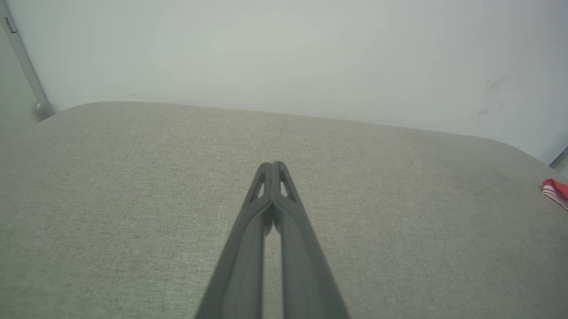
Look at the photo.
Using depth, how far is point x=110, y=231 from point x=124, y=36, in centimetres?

58.5

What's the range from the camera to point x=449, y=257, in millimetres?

231

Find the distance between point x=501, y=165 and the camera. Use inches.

16.4

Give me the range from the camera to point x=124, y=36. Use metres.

0.562

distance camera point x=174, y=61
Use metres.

0.602

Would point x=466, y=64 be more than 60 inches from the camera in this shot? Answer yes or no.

No

